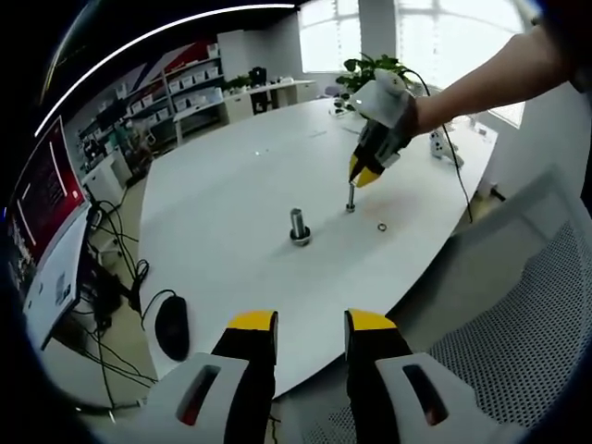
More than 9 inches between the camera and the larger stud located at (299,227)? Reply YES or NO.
YES
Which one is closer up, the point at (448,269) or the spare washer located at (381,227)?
the point at (448,269)
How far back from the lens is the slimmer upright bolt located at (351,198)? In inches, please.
~14.8 inches
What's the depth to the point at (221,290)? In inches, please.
~11.3 inches
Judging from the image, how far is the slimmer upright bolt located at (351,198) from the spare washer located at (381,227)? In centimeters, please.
~8.2 centimeters
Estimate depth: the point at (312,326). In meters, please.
~0.244 meters
